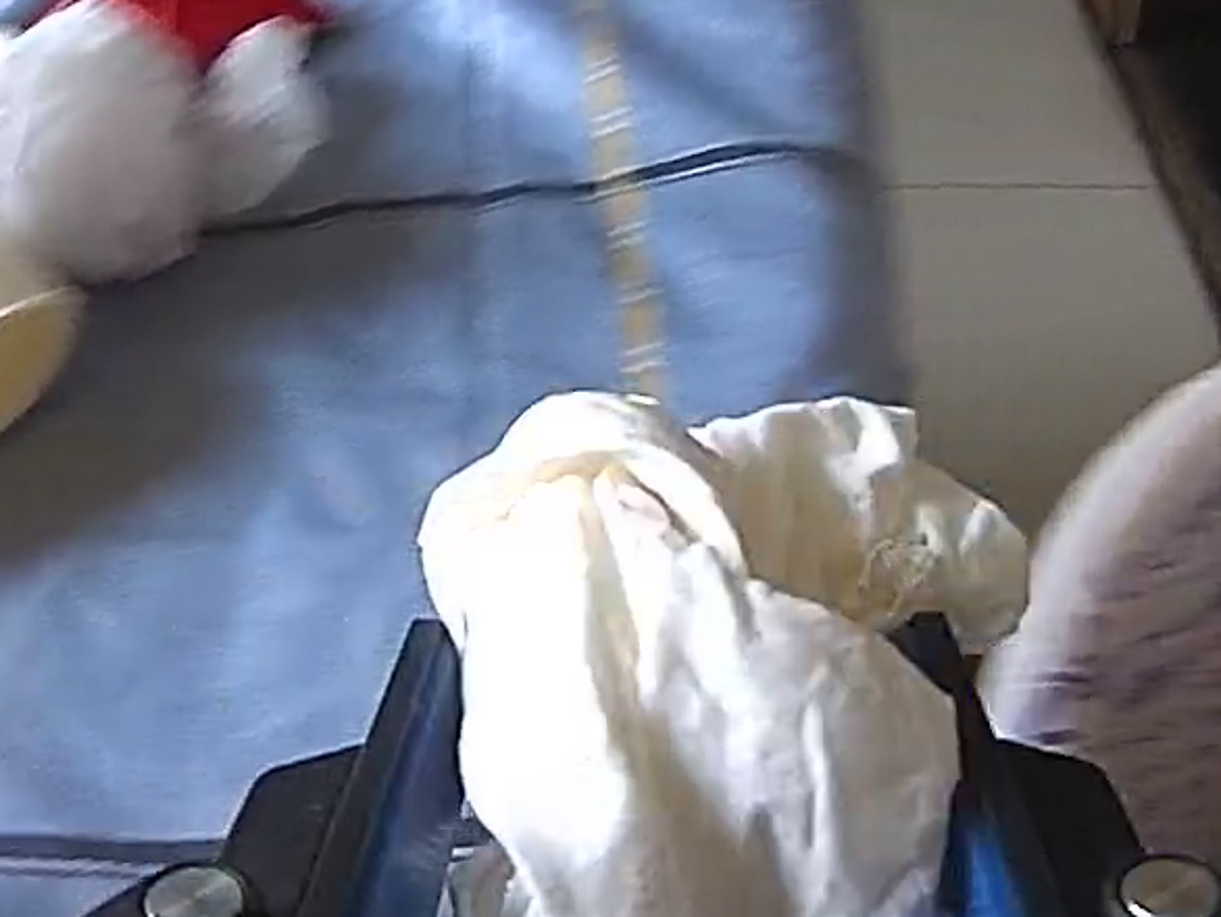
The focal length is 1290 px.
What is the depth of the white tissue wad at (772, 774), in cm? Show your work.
Physical span ≈ 3.9 cm
Edge pixels: (461, 763), (957, 781)
Apparent span = √((957 - 461)² + (781 - 763)²) = 496 px
Depth = focal length × physical span / apparent span = 1290 × 3.9 / 496 = 10.1 cm
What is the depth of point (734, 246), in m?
0.296
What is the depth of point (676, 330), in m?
0.277
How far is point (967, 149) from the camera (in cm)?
115.2
